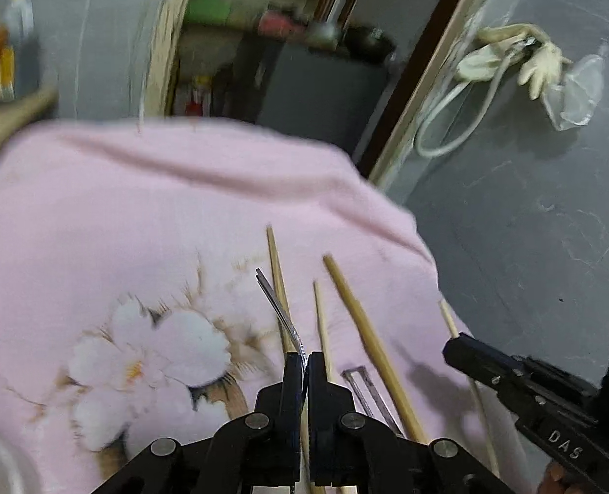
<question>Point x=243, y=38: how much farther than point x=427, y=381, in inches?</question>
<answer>About 38.0 inches.</answer>
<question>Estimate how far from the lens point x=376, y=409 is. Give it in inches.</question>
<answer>About 6.6 inches.</answer>
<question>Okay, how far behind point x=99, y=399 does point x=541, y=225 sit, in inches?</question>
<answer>About 18.2 inches.</answer>
